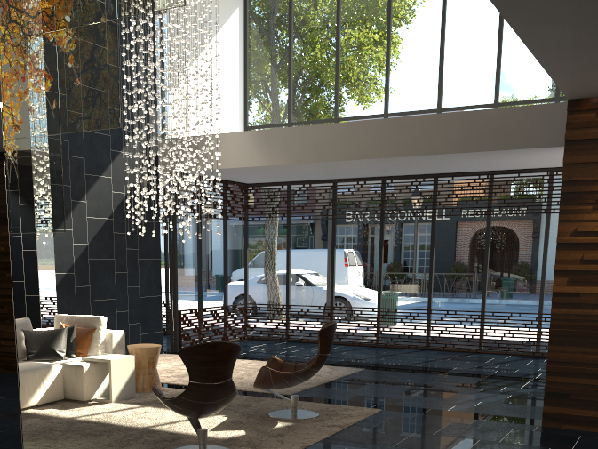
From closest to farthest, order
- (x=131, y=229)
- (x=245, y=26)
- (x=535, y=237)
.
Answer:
(x=131, y=229), (x=535, y=237), (x=245, y=26)

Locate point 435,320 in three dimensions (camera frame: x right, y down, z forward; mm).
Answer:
(2239, 1555, 12695)

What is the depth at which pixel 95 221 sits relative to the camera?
421 inches

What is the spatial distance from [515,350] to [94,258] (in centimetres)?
656

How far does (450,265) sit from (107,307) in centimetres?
552

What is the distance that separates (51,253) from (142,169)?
1673 mm

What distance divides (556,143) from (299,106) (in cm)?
525

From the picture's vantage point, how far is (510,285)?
1230 cm

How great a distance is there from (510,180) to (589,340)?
587cm

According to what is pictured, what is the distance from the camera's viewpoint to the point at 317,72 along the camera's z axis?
1391 centimetres

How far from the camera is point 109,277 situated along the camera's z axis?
1090 centimetres

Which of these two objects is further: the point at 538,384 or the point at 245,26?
the point at 245,26

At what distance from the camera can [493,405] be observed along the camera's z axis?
7894 millimetres

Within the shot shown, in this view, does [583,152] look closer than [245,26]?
Yes

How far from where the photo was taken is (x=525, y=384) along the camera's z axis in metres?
9.32

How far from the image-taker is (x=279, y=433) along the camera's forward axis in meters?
6.45

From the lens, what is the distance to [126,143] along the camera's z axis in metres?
10.6

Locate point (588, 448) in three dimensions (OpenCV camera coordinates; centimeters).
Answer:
(235, 178, 610)

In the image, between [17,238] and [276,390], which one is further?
[17,238]

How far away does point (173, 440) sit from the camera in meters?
6.13

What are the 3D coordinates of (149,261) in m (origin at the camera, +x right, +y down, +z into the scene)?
(-2.27, 0.55, 11.77)

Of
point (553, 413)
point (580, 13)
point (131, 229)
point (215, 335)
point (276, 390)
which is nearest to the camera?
point (580, 13)

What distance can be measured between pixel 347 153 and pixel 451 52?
295 centimetres
